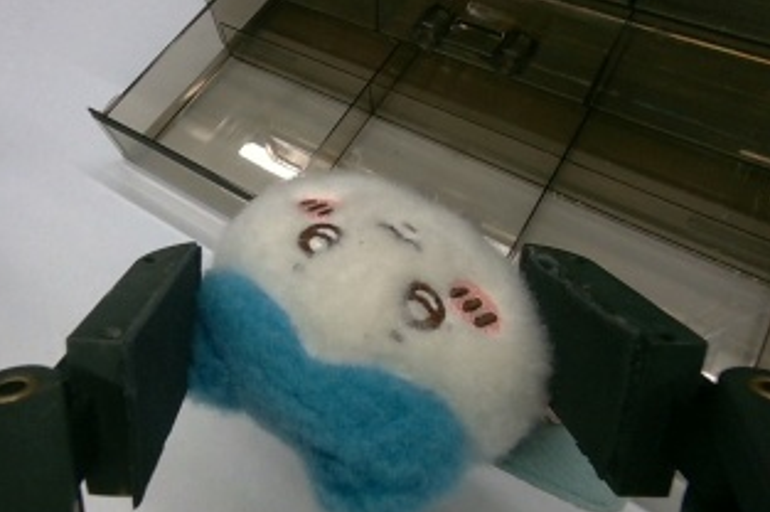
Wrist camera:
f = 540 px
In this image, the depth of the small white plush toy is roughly 3 inches.
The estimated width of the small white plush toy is 2 inches.
